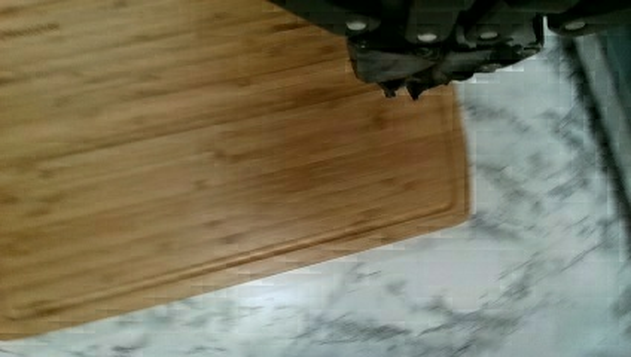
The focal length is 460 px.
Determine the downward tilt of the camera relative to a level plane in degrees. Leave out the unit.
80
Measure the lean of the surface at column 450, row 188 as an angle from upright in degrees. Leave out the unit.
87
